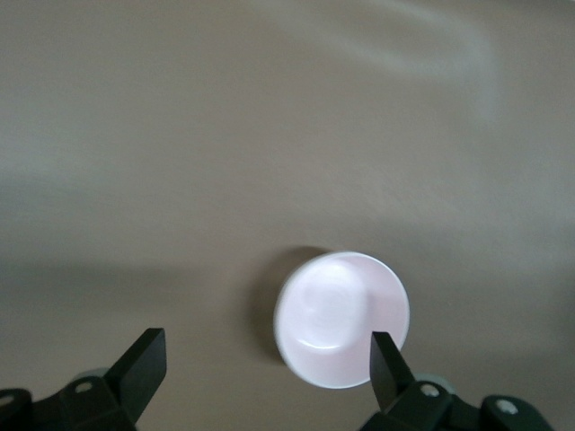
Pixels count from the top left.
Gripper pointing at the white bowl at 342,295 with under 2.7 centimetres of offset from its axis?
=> no
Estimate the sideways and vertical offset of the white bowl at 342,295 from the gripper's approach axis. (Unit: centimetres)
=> Move 5.9 centimetres to the right and 2.3 centimetres down.
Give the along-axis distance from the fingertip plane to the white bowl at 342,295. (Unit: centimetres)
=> 15.7 centimetres ahead.
